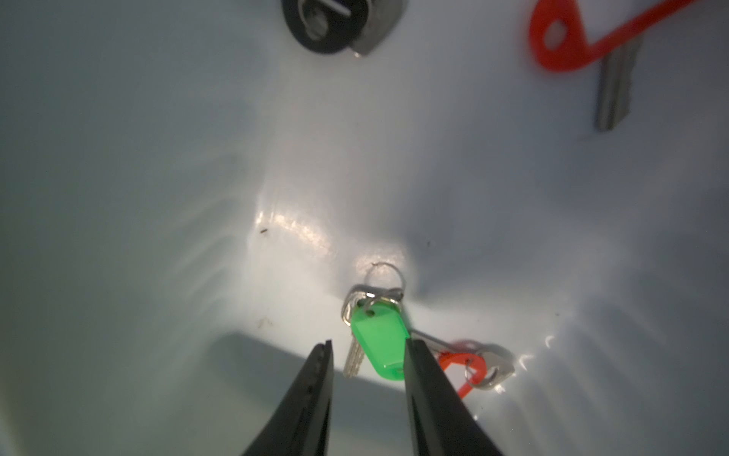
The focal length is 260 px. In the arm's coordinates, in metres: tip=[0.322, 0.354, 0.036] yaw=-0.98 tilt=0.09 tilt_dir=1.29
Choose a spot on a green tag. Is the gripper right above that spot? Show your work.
Green tag: at (378, 326)
Spot straight below the gripper: (366, 340)
Error right in the image ≈ 0.005 m
Error up in the image ≈ 0.006 m
Image right, in the arm's axes = (cos(yaw), sin(yaw)) = (cos(-0.98), sin(-0.98)) = (0.557, -0.830)
Image up, in the arm's axes = (-sin(yaw), cos(yaw)) = (0.830, 0.557)
Move = error right × image right + error up × image up = 0.005 × (0.557, -0.830) + 0.006 × (0.830, 0.557) = (0.008, -0.001) m
Goal = tip + move = (0.322, 0.354) + (0.008, -0.001) = (0.330, 0.353) m
Length of the move = √(0.008² + (-0.001)²) = 0.008 m
Lined up (within 0.02 m)? 0.008 < 0.02, so yes
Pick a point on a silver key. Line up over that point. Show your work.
Silver key: at (619, 62)
Spot straight below the gripper: (366, 340)
Error right in the image ≈ 0.068 m
Error up in the image ≈ 0.095 m
Image right, in the arm's axes = (cos(yaw), sin(yaw)) = (cos(-0.98), sin(-0.98)) = (0.557, -0.830)
Image up, in the arm's axes = (-sin(yaw), cos(yaw)) = (0.830, 0.557)
Move = error right × image right + error up × image up = 0.068 × (0.557, -0.830) + 0.095 × (0.830, 0.557) = (0.117, -0.004) m
Goal = tip + move = (0.322, 0.354) + (0.117, -0.004) = (0.439, 0.350) m
Length of the move = √(0.117² + (-0.004)²) = 0.117 m
Lined up already (within 0.02 m)? 0.117 ≥ 0.02, so no
